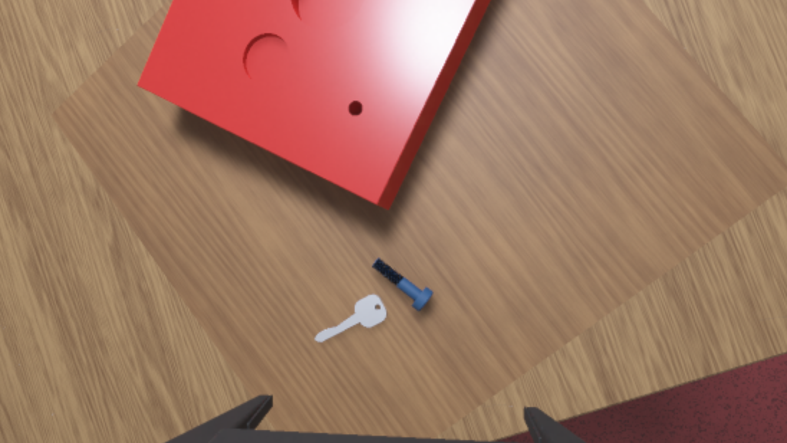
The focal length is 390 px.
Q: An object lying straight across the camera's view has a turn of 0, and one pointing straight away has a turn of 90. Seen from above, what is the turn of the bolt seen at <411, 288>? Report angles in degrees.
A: 37
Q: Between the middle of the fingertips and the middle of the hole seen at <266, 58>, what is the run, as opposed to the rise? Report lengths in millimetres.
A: 191
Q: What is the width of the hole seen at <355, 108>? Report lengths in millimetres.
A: 9
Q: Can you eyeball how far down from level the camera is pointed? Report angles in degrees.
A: 79
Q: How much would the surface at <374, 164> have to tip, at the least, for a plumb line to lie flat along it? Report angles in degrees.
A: 90
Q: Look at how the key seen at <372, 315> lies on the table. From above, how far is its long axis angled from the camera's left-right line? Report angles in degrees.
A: 28
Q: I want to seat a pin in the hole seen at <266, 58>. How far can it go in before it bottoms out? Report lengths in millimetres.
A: 4
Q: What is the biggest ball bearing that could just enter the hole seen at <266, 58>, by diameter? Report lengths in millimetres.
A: 29
